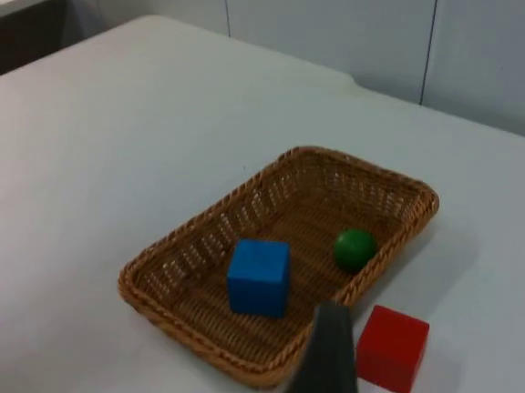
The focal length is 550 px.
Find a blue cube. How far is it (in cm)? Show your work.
Location: (258, 275)
Edge pixels: (255, 314), (261, 241)
Apparent size = sqrt((261 - 255)**2 + (314 - 241)**2) = 73 px
Physical size ~ 6.8 cm
Depth = focal length * physical size / apparent size = 550 * 6.8 / 73 = 51.2 cm
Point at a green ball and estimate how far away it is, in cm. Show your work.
Location: (355, 246)
Edge pixels: (334, 251), (375, 251)
Apparent size = 375 - 334 = 41 px
Physical size ~ 4.0 cm
Depth = focal length * physical size / apparent size = 550 * 4.0 / 41 = 53.7 cm
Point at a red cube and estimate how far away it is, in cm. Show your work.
Location: (394, 338)
Edge pixels: (359, 339), (420, 360)
Apparent size = sqrt((420 - 359)**2 + (360 - 339)**2) = 65 px
Physical size ~ 5.1 cm
Depth = focal length * physical size / apparent size = 550 * 5.1 / 65 = 43.2 cm
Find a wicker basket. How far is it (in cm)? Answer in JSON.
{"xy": [316, 192], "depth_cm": 66.5}
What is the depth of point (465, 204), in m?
0.669
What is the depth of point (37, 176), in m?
0.728
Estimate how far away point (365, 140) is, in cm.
78.1
